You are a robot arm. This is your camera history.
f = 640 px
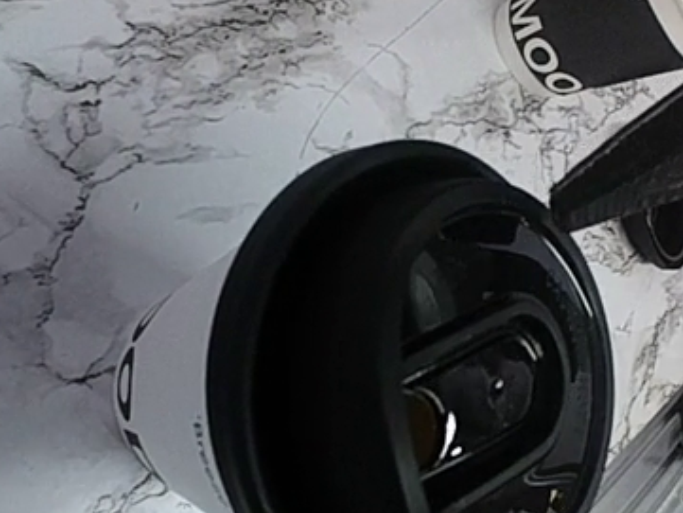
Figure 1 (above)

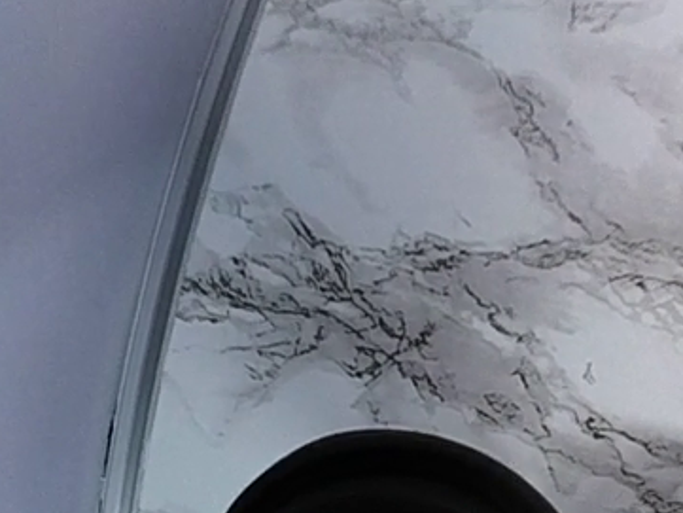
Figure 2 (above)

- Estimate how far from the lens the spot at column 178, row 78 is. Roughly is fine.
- 0.30 m
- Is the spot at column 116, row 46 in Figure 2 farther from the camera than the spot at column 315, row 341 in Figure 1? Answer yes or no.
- yes
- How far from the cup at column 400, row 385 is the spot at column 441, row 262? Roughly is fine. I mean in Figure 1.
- 0.03 m
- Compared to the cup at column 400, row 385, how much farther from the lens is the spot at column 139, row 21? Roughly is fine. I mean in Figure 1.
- 0.13 m
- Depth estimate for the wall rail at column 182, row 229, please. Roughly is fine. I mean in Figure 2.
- 0.28 m
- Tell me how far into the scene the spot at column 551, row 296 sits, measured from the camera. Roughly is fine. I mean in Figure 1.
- 0.11 m
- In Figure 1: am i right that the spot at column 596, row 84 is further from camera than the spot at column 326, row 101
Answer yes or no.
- yes
